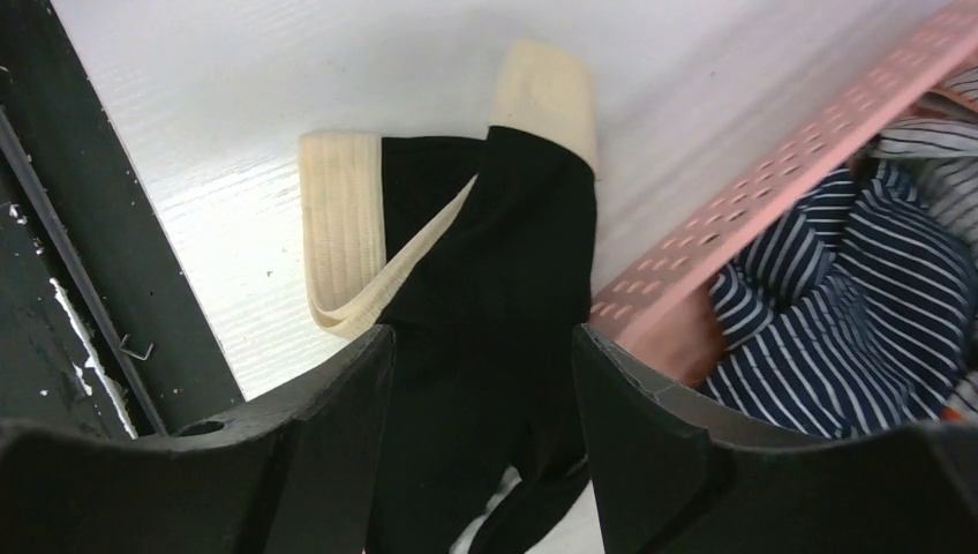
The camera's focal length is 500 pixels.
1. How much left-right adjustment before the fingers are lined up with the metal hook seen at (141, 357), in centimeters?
15.3 cm left
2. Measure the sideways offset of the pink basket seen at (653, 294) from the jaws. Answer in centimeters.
6.0 cm right
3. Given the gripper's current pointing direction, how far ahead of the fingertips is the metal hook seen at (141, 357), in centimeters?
3.1 cm
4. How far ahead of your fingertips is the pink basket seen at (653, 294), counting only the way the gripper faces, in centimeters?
2.5 cm
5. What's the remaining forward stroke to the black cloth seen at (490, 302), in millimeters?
35 mm
